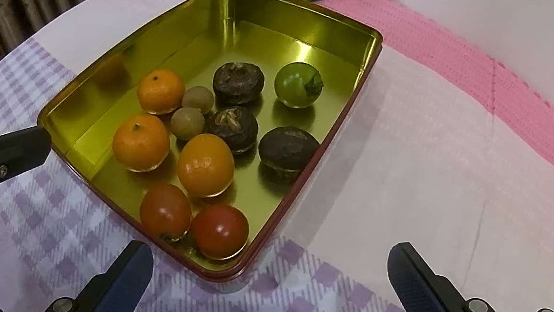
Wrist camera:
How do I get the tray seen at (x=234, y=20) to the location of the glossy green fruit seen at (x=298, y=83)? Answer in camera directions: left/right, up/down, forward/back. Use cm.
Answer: Right: 5.9cm, down: 9.7cm, back: 8.7cm
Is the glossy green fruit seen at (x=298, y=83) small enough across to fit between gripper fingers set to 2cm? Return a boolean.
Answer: False
